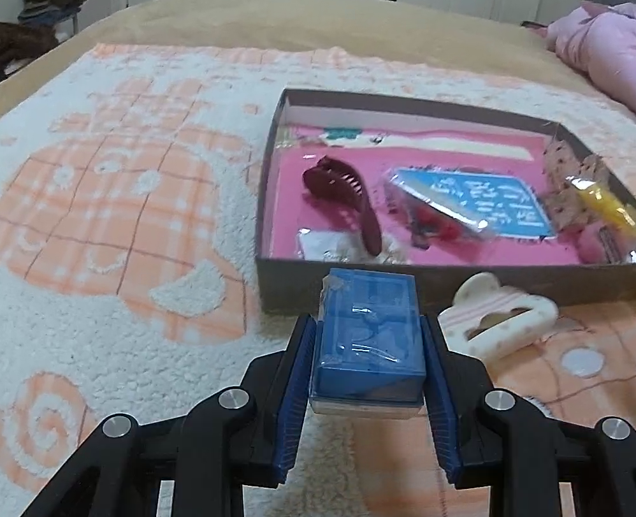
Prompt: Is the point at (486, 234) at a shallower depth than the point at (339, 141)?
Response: Yes.

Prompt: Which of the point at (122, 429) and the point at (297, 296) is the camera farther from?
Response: point at (297, 296)

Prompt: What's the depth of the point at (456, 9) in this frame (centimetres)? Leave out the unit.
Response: 224

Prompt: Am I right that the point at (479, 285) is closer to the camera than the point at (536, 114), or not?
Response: Yes.

